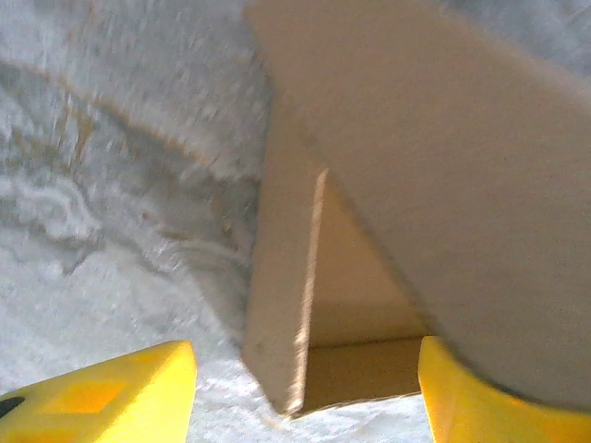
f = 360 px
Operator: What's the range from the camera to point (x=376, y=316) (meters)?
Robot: 0.215 m.
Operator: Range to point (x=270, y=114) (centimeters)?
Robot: 17.0 cm.
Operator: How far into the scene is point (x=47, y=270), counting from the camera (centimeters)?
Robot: 13.8 cm.
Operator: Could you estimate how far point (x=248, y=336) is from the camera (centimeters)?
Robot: 17.4 cm.
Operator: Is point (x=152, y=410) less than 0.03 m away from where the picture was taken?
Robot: No.
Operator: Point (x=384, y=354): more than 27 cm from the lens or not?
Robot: No.
